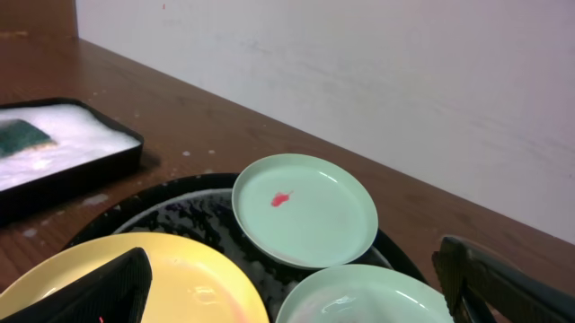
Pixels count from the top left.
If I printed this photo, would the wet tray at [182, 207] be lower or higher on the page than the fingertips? In the photo, the wet tray at [182, 207] appears higher than the fingertips.
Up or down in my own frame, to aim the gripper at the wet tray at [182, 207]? The gripper should go down.
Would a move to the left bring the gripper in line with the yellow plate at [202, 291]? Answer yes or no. Yes.
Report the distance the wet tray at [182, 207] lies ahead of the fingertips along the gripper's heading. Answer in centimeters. Close to 23.2 cm.
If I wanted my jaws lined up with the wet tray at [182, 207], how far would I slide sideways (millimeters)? Close to 128 mm to the left.
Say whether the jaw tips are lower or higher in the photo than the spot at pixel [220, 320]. The jaw tips are higher in the photo.
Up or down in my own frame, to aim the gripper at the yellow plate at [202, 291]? Shift down.
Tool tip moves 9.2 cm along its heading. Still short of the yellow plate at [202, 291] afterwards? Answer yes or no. Yes.
